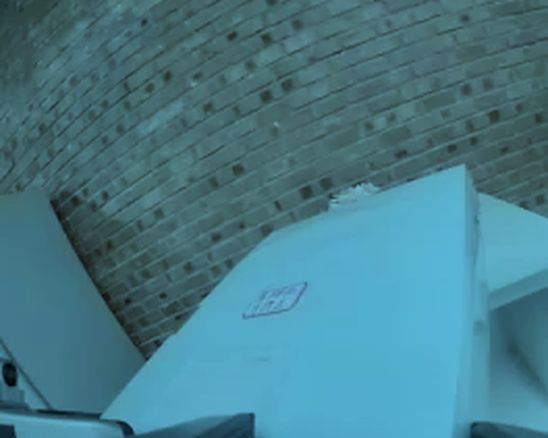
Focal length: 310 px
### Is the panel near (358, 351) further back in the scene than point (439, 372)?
Yes

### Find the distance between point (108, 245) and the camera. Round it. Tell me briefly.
Approximately 1.32 m.

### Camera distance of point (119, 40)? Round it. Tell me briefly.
1.14 m, roughly.

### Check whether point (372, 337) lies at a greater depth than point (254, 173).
No

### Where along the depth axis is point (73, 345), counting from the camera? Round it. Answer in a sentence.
I'd estimate 1.09 m.

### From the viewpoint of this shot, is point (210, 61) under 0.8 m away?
No

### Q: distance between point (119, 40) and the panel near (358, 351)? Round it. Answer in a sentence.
It's about 1.41 m.

